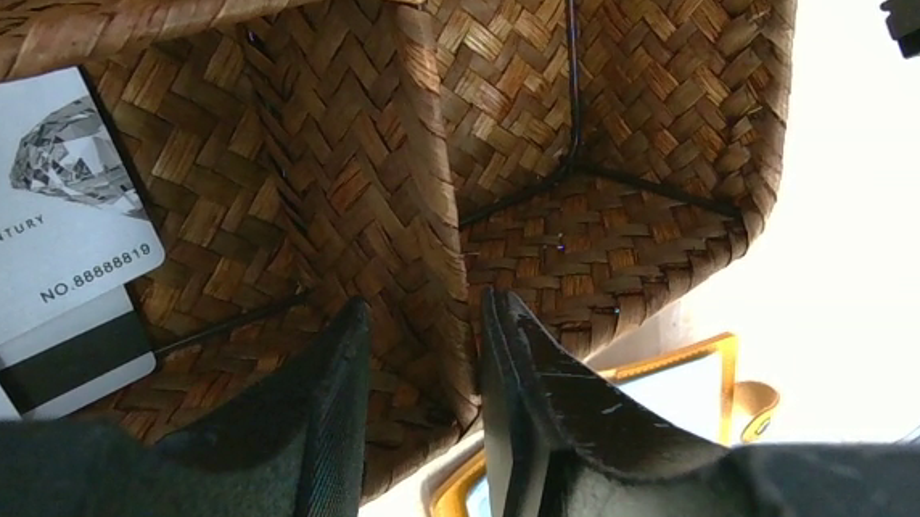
How far is the woven divider @ (385, 203) from the end of the gripper fingers in cm? Answer in JSON.
Answer: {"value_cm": 2.6}
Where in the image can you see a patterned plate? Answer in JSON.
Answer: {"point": null}
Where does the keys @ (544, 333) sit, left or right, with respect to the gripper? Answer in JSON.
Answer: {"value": null}
